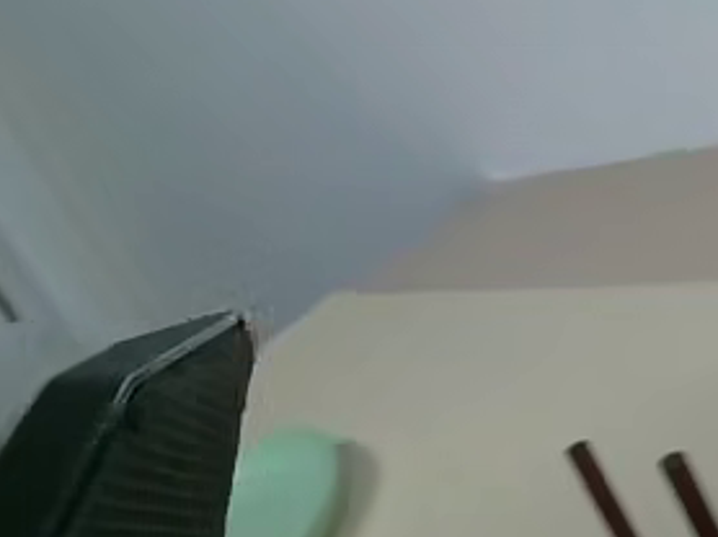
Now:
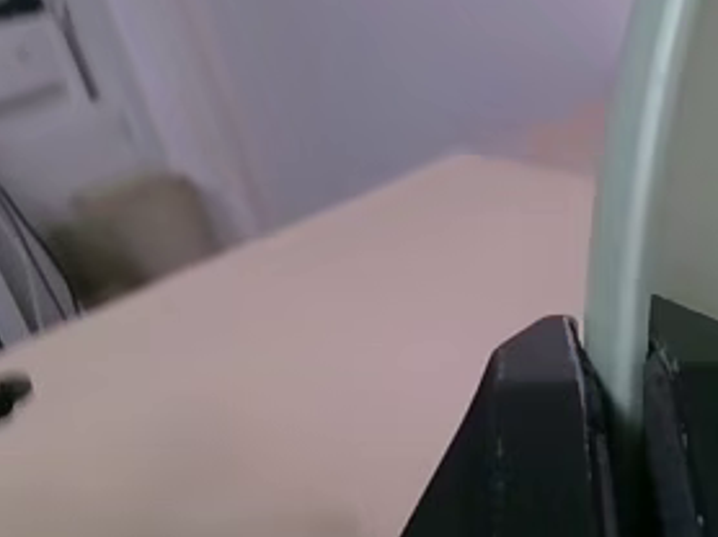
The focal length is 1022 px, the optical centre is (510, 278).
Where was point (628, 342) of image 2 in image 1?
moved
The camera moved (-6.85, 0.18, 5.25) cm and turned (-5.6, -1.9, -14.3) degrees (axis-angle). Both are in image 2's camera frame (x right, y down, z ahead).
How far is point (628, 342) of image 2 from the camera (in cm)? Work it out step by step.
Match in image 1: it moved, so can't triangulate
Estimated depth ≈ 7.8 cm
